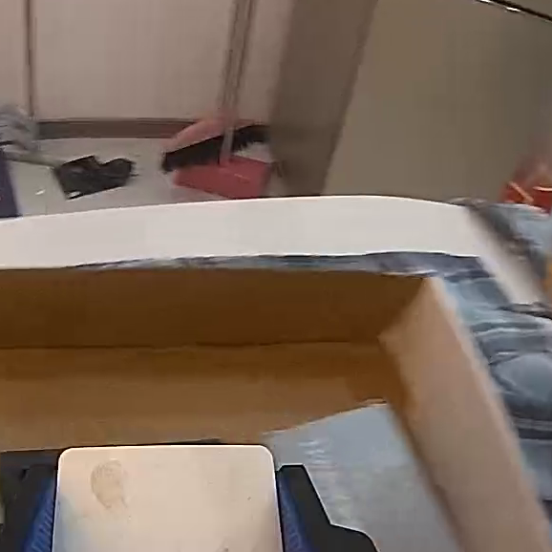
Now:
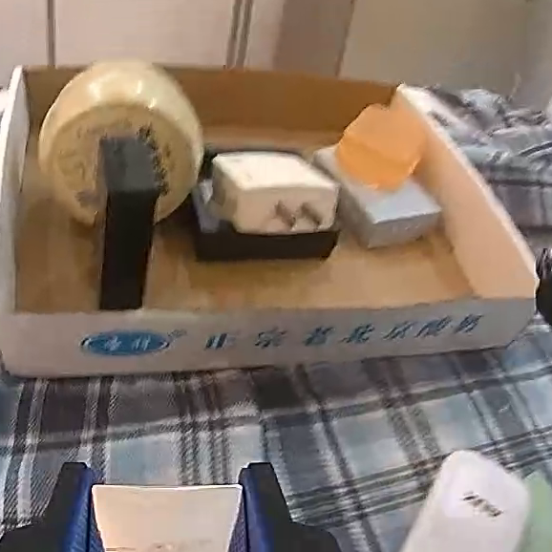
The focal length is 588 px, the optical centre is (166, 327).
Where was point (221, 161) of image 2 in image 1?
hidden
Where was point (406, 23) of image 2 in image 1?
[426, 51]
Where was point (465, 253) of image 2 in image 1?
out of view
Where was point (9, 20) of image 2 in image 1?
out of view
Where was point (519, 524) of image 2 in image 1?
out of view
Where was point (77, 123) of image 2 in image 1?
out of view
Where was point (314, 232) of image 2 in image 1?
out of view
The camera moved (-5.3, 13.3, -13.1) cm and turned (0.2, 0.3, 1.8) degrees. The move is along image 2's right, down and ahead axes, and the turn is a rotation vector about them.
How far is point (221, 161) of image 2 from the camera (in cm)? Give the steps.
In image 1: hidden, so can't triangulate
Estimated depth: about 26.8 cm
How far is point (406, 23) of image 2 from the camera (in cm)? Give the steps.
In image 1: (426, 51)
Lens distortion: too large to triangulate
Estimated depth: about 114.0 cm
